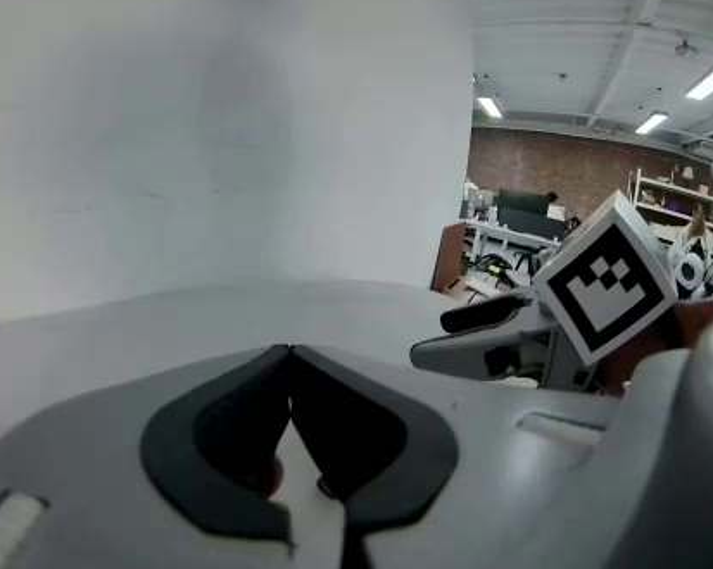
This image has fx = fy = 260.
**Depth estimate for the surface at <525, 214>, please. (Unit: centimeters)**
288.8

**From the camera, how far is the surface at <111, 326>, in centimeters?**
27.5

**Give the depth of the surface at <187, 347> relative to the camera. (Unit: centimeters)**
29.9

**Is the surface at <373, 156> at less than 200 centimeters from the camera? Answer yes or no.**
yes

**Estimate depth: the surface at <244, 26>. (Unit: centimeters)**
28.3

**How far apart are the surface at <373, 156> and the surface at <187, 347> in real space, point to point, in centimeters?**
67.5

